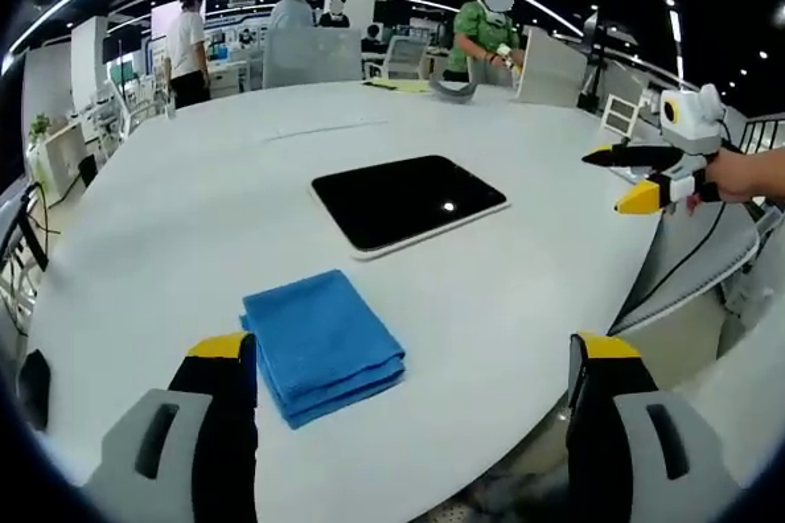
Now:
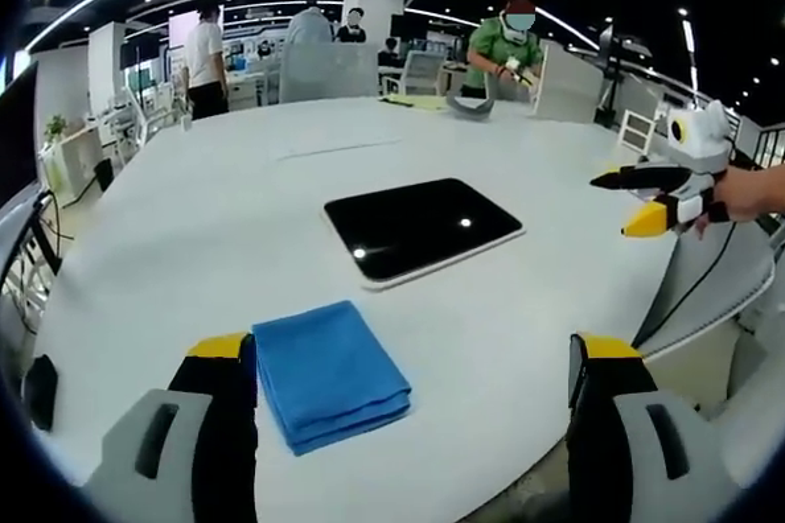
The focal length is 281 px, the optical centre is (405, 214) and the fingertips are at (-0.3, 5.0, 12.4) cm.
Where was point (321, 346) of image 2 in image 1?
[312, 315]
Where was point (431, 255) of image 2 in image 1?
[419, 226]
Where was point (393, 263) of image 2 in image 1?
[381, 234]
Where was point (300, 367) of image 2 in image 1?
[293, 336]
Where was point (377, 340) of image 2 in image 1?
[368, 306]
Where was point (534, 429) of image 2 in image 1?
[531, 398]
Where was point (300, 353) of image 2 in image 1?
[292, 322]
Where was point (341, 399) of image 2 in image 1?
[335, 366]
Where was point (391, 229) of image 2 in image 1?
[379, 202]
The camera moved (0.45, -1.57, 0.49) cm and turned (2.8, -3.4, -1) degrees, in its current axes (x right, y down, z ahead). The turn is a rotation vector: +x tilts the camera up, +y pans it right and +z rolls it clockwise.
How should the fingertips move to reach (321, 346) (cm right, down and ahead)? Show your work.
In image 1: (312, 315)
Lens distortion: too large to triangulate
Depth by eye ≈ 18.3 cm
Right of the camera ≈ -6.1 cm
Down from the camera ≈ 9.7 cm
Offset = (right, down, depth) - fingertips = (-6.1, 9.7, 18.3) - (-0.3, 5.0, 12.4) = (-5.8, 4.7, 5.9) cm
Is that point where the fingertips would close? no
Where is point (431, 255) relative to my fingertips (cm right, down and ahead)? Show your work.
In image 1: (419, 226)
Lens distortion: small
Without the rotation = (419, 226) rotated by (-2.8, 3.4, 1) degrees = (436, 240)
Shift in y = 240 - 255 = -15 px
Pixels from centre = 240 - 214 = 26 px
Depth = (focal length × move down - pixels from centre × move ahead) / shift = (281 × (-1.57) - 26 × 0.49) / (-15) = (-441.17 - 12.74) / (-15) = -453.91 / (-15) = 30.3 cm
Right of the camera = (x - centre x) × depth / focal length = (431 - 405) × 30.3 / 281 = 2.8 cm
Down from the camera = (y - centre y) × depth / focal length = (255 - 214) × 30.3 / 281 = 4.4 cm
Offset = (right, down, depth) - fingertips = (2.8, 4.4, 30.3) - (-0.3, 5.0, 12.4) = (3.1, -0.6, 17.9) cm
Is that point where the fingertips would close? no
